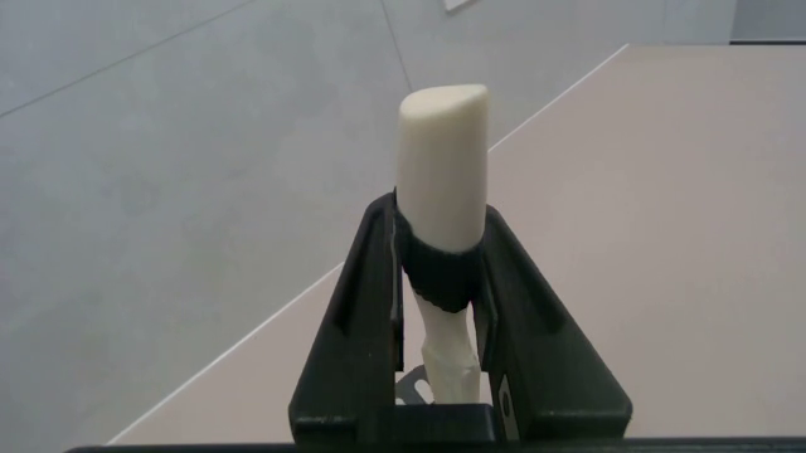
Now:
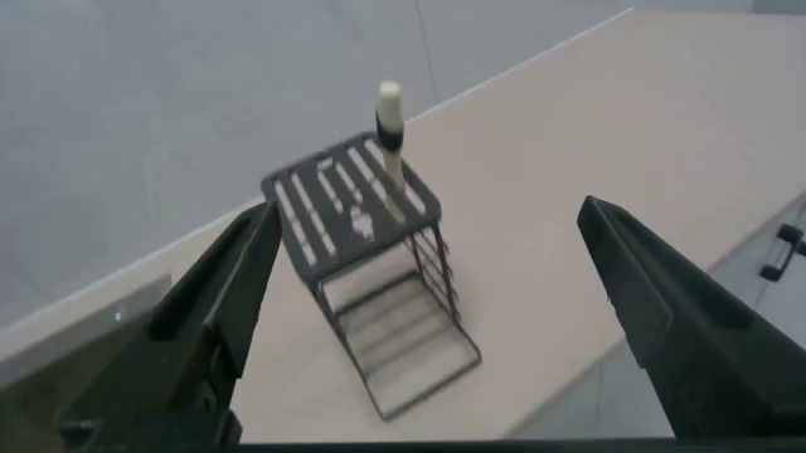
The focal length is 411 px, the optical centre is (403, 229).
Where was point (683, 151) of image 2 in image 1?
[741, 231]
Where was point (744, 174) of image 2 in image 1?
out of view
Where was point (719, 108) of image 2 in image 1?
[760, 166]
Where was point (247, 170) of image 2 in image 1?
[220, 310]
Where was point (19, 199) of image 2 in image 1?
out of view
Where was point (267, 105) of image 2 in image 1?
[236, 232]
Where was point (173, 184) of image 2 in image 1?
[127, 349]
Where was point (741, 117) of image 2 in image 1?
[790, 176]
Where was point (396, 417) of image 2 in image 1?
out of view
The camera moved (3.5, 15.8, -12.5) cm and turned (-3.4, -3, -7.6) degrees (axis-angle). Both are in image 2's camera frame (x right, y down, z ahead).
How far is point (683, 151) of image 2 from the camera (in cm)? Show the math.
Same point in image 1: (741, 231)
Lens distortion: small
Without the rotation = (741, 231) rotated by (3.4, 3, 7.6) degrees = (776, 254)
Disparity in y = 254 − 151 = 103 px
Pixels from centre = 254 − 229 = 25 px
Depth = (focal length × move down − pixels from centre × move ahead) / disparity = (411 × 15.8 − 25 × (-12.5)) / 103 = (6493.8 − (-312.5)) / 103 = 6806.3 / 103 = 66.1 cm
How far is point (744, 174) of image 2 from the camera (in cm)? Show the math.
Same point in image 1: out of view, so can't triangulate
Depth ≈ 58.0 cm
